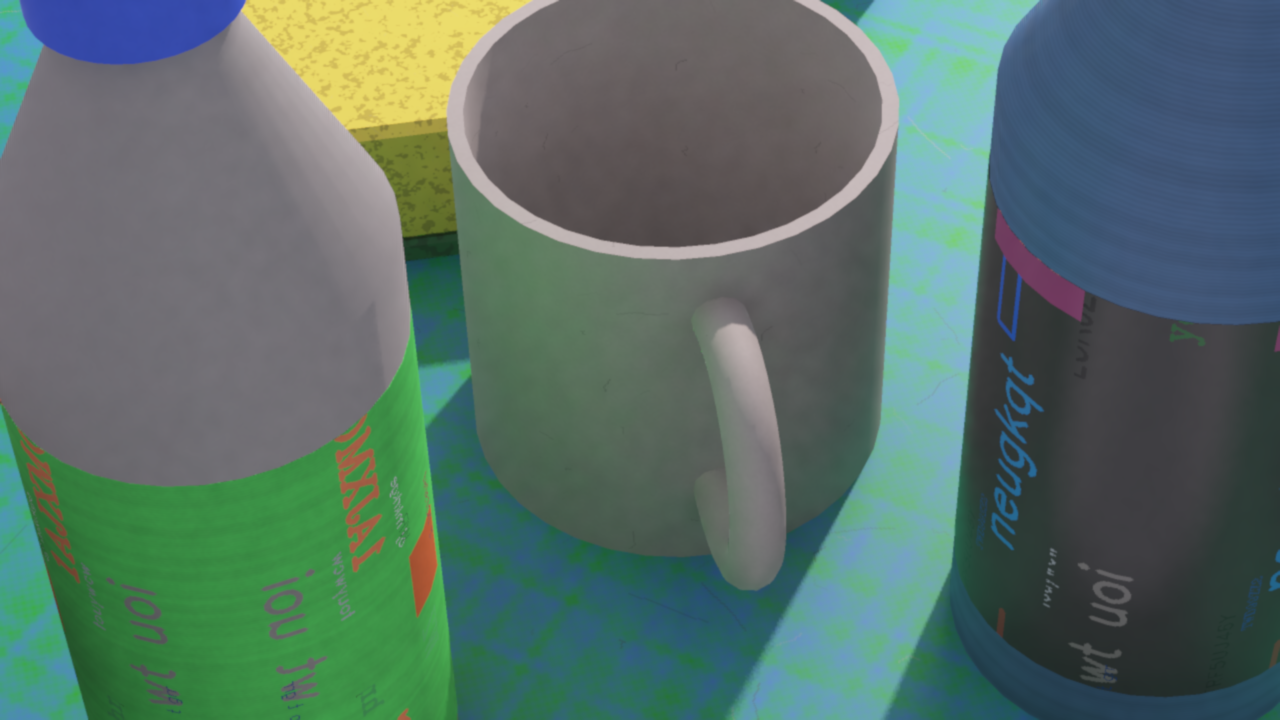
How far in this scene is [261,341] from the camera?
36.3 centimetres

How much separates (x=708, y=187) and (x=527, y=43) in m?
0.060

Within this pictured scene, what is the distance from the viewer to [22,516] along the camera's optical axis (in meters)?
0.523

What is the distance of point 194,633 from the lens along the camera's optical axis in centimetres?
39.9

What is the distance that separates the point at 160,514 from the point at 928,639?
171mm

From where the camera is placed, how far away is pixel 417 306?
56.2 centimetres

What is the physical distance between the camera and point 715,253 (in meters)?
0.457

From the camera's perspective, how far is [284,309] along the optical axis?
36.4 cm

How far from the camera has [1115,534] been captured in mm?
440

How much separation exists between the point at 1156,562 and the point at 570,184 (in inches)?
6.17

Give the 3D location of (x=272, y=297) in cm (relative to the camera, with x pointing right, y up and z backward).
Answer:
(-5.0, 0.8, -36.2)

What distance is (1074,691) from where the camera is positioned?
0.472m

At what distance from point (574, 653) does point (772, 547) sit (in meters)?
0.057

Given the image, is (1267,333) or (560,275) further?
(560,275)

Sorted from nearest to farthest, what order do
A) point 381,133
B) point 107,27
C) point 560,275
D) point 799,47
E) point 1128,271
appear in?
point 107,27 < point 1128,271 < point 560,275 < point 799,47 < point 381,133

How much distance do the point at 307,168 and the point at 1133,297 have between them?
0.127m

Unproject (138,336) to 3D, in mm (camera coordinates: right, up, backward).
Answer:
(-68, 3, -360)

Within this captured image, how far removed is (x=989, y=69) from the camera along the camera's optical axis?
2.011 feet

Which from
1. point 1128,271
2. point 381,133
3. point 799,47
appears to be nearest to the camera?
point 1128,271

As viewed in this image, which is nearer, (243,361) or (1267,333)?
(243,361)

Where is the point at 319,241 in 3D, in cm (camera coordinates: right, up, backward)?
(-4.4, 1.6, -36.6)

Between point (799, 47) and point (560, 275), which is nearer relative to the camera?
point (560, 275)

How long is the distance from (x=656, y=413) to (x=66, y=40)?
0.556 feet
